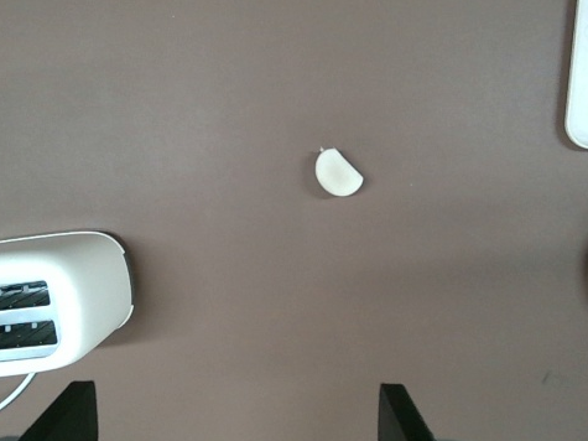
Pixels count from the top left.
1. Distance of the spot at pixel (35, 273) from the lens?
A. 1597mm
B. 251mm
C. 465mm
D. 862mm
C
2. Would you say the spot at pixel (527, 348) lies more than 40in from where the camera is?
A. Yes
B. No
B
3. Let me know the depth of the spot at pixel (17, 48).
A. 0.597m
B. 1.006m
A
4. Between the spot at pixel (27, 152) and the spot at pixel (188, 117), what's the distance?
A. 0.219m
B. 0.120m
A
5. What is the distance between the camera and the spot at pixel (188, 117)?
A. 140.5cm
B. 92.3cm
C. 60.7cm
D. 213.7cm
C
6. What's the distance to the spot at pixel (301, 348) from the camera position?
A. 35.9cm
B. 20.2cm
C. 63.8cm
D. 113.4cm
C
